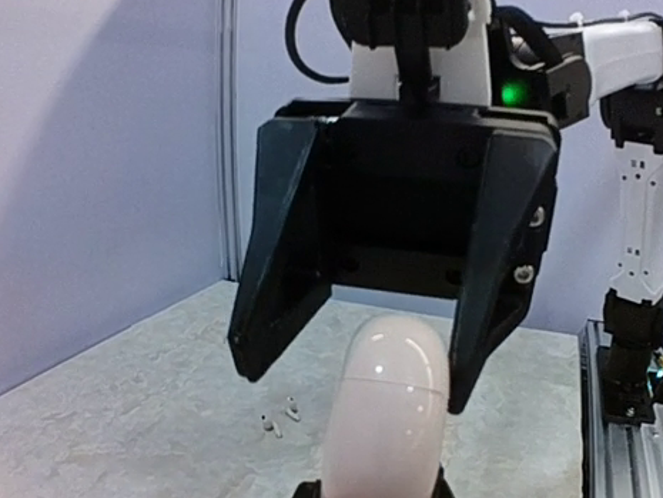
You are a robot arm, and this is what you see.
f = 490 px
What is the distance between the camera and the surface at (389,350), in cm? Approx. 8.5 centimetres.
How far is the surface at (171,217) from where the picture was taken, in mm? Approx. 876 millimetres.
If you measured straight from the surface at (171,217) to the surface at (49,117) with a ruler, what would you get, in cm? Approx. 31.8 centimetres.
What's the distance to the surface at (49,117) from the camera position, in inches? Approx. 23.9 inches.
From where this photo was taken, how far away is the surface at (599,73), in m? Approx. 0.290 metres.
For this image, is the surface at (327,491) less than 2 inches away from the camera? No.
